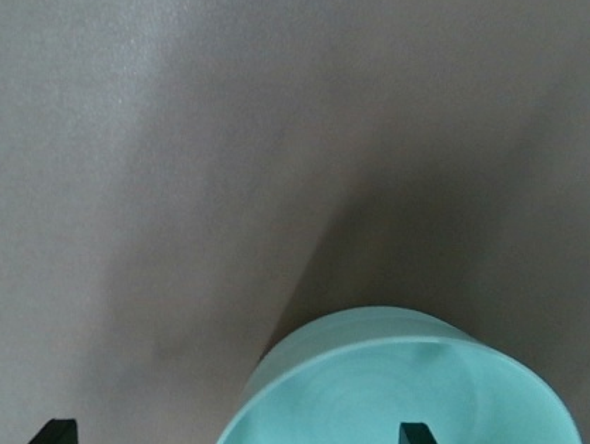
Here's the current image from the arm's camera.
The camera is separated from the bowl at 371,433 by 8 in.
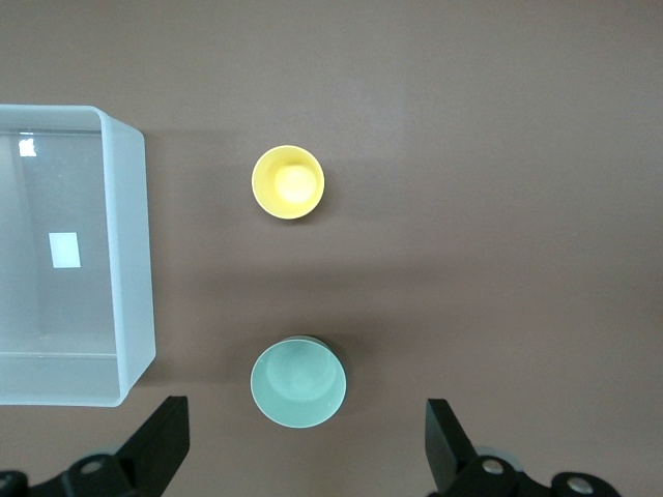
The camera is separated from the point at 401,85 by 19 in.
